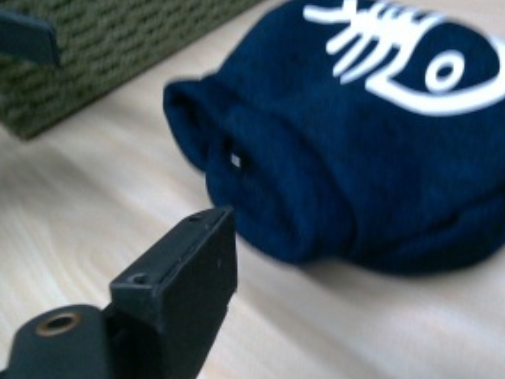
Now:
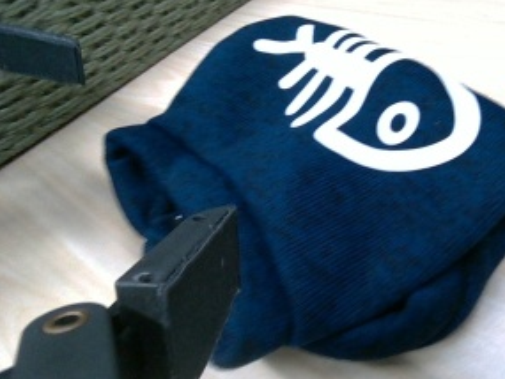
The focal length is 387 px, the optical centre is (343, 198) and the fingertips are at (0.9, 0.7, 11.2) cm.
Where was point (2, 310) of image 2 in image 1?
[63, 245]
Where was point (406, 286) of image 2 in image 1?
[457, 203]
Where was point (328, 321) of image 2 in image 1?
[387, 230]
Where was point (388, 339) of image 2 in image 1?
[441, 250]
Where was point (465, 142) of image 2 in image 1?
out of view
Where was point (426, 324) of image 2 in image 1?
[476, 238]
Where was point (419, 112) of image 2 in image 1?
[464, 64]
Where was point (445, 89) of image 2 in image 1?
[489, 44]
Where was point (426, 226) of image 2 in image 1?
[474, 154]
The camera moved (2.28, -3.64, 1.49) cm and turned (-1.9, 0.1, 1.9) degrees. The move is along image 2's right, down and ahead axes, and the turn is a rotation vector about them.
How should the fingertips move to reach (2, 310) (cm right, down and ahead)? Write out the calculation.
Same point in image 1: (63, 245)
Lens distortion: small
With the camera's turn undone = (63, 245) rotated by (1.9, -0.1, -1.9) degrees = (65, 241)
Shift in y = 241 - 310 = -69 px
Pixels from centre = 241 - 198 = 43 px
Depth = (focal length · move down - pixels from centre · move ahead) / shift = (387 · (-3.64) - 43 · 1.49) / (-69) = (-1408.68 - 64.07) / (-69) = -1472.75 / (-69) = 21.3 cm
Right of the camera ≈ -19.0 cm
Down from the camera ≈ 6.3 cm
From the fingertips = (right, down, depth) - fingertips = (-19.0, 6.3, 21.3) - (0.9, 0.7, 11.2) = (-19.9, 5.6, 10.1) cm
Would closing now pinch that exact spot? no
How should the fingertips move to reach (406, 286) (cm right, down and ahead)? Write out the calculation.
Same point in image 1: (457, 203)
Lens distortion: small
With the camera's turn undone = (457, 203) rotated by (1.9, -0.1, -1.9) degrees = (456, 186)
Shift in y = 186 - 286 = -100 px
Pixels from centre = 186 - 198 = -12 px
Depth = (focal length · move down - pixels from centre · move ahead) / shift = (387 · (-3.64) - (-12) · 1.49) / (-100) = (-1408.68 - (-17.88)) / (-100) = -1390.8 / (-100) = 13.9 cm
Right of the camera = (x - centre x) · depth / focal length = (406 - 343) · 13.9 / 387 = 2.3 cm
Down from the camera = (y - centre y) · depth / focal length = (286 - 198) · 13.9 / 387 = 3.2 cm
From the fingertips = (right, down, depth) - fingertips = (2.3, 3.2, 13.9) - (0.9, 0.7, 11.2) = (1.4, 2.5, 2.7) cm
Would closing now pinch that exact spot? no
